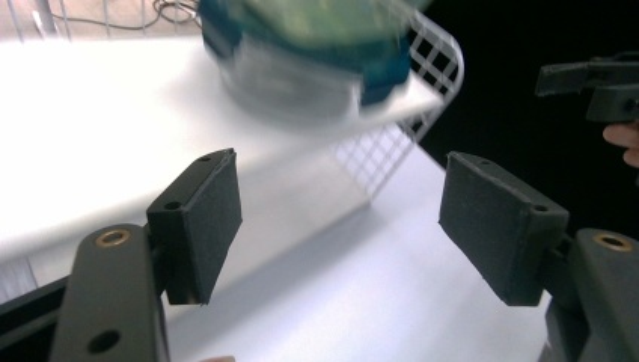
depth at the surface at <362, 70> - 21.1 cm.
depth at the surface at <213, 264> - 8.7 cm.
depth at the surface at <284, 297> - 37.5 cm.
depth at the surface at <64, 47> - 22.7 cm.
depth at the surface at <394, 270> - 45.3 cm.
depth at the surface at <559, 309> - 7.0 cm.
